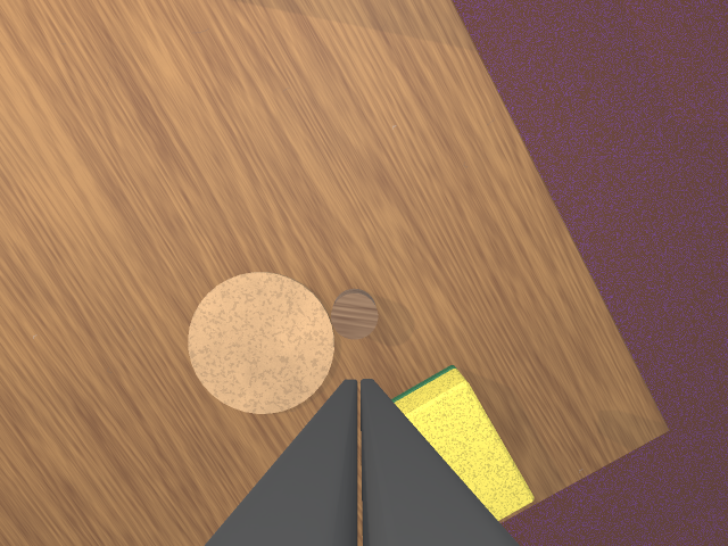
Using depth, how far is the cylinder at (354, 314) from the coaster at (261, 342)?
About 7.2 centimeters apart.

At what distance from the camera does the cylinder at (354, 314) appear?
About 22.8 centimeters.

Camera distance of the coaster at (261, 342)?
24.6 centimeters, roughly.

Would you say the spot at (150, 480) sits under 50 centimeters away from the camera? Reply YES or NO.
YES

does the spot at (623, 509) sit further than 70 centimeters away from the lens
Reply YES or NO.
YES

